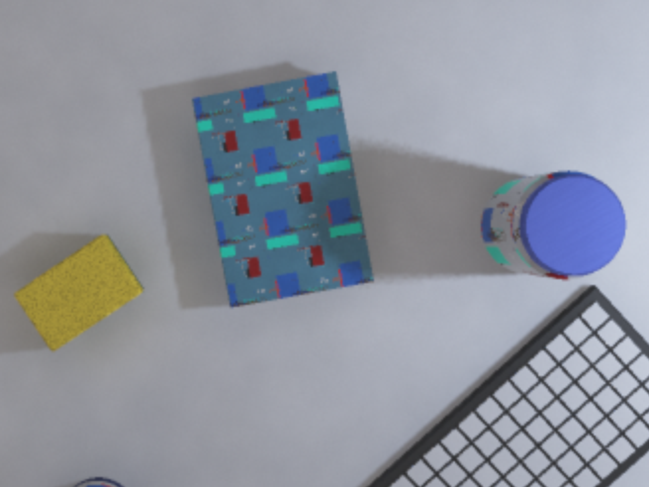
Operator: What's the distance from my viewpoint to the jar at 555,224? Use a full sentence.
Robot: The distance between the lens and the jar at 555,224 is 94.6 centimetres.
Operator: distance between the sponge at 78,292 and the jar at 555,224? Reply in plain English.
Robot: Straight-line distance, the sponge at 78,292 to the jar at 555,224: 37.2 centimetres.
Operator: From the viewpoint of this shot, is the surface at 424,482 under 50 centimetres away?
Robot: Nope
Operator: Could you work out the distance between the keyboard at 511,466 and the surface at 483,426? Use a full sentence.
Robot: The actual distance between the keyboard at 511,466 and the surface at 483,426 is close to 3.9 centimetres.
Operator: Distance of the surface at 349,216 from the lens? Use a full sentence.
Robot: From the lens, the surface at 349,216 is about 105.0 centimetres away.
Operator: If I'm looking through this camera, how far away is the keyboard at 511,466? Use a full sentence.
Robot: In this image, the depth of the keyboard at 511,466 is roughly 107.5 centimetres.
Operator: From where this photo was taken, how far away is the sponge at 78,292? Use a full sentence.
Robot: The distance between the lens and the sponge at 78,292 is 102.7 centimetres.
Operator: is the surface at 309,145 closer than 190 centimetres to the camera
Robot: Yep
